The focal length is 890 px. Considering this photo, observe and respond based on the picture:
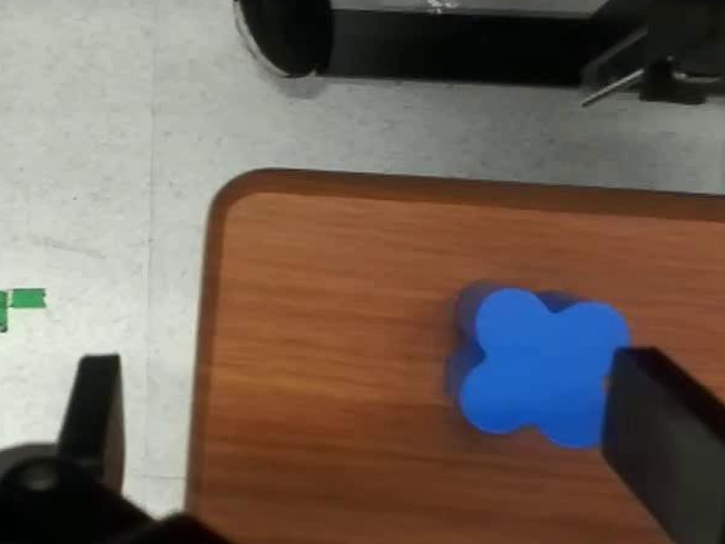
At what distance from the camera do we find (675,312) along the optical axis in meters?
0.275

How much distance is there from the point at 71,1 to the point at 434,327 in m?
0.916

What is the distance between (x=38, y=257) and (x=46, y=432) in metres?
0.219

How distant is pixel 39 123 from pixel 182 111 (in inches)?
7.04

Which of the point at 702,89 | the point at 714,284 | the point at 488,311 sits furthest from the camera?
the point at 702,89

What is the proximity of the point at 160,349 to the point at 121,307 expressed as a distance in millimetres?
70

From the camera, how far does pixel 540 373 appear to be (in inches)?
9.35

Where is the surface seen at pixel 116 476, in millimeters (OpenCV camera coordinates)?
(-39, 32, 137)

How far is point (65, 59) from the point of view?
3.426ft

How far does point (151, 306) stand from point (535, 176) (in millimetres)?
469

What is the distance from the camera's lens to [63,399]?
3.495ft

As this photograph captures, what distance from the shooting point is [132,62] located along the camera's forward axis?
104.4 centimetres

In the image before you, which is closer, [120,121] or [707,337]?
[707,337]

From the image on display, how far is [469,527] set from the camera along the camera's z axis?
278 mm

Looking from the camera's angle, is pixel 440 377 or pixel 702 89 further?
pixel 702 89

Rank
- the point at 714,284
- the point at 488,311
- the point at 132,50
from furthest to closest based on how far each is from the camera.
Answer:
the point at 132,50
the point at 714,284
the point at 488,311

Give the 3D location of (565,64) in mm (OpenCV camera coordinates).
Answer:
(212, -222, 1014)

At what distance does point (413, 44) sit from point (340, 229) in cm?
77.2

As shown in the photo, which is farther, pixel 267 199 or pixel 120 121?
pixel 120 121

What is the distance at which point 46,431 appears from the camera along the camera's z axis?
106.6cm

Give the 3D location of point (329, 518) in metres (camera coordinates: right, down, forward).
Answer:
(-0.011, 0.077, 0.278)

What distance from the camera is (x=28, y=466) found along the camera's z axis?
108 millimetres

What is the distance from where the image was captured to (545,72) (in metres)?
1.015
